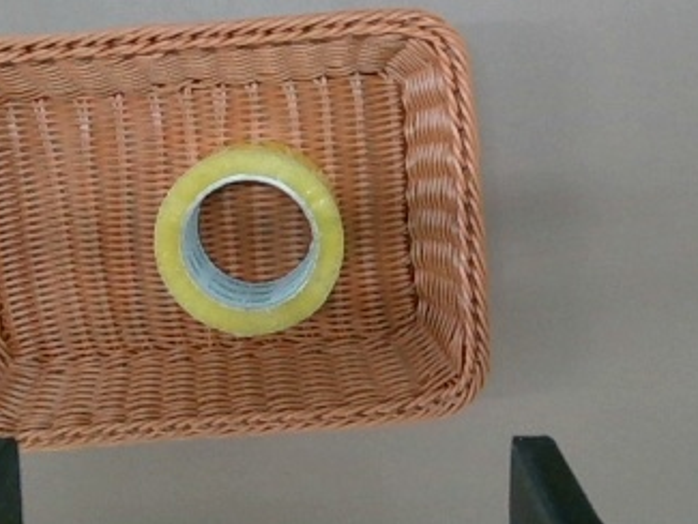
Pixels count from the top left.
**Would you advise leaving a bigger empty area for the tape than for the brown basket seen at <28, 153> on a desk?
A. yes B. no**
B.

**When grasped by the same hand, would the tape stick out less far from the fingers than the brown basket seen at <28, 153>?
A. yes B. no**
A.

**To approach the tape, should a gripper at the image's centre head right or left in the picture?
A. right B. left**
B.

